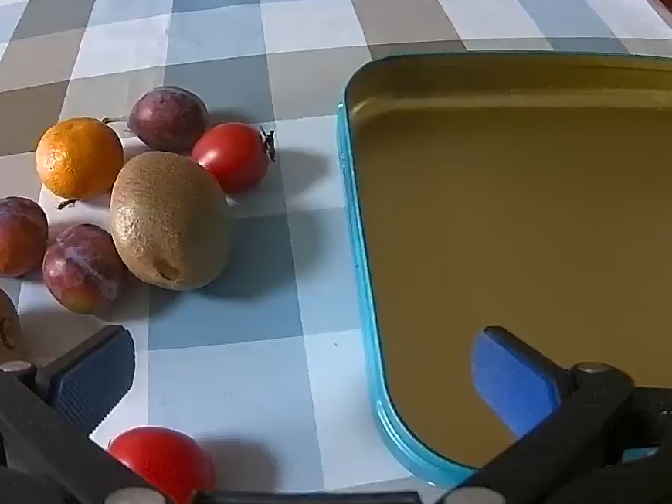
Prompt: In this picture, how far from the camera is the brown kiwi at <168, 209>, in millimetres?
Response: 215 millimetres

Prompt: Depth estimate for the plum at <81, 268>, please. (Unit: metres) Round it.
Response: 0.22 metres

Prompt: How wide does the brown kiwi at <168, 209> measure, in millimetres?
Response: 49 millimetres

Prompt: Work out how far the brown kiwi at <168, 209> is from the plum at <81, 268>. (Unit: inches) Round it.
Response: 2 inches

